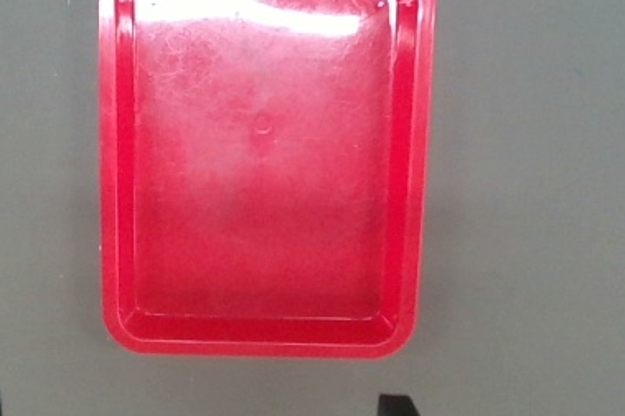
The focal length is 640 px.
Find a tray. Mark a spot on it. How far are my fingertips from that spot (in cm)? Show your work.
Where the fingertips would meet: at (196, 410), depth ≈ 16.4 cm
Tray: at (264, 75), depth ≈ 53.5 cm
Forward = object depth - fingertip depth = 53.5 - 16.4 = 37.1 cm
Right of the fingertips ≈ 3.3 cm
Down from the fingertips ≈ -14.5 cm
Straight-line distance = √(forward² + right² + down²) = √(37.1² + 3.3² + (-14.5)²) = 40.0 cm
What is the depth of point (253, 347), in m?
0.540
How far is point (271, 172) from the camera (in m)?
0.547
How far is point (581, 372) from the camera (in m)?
0.569
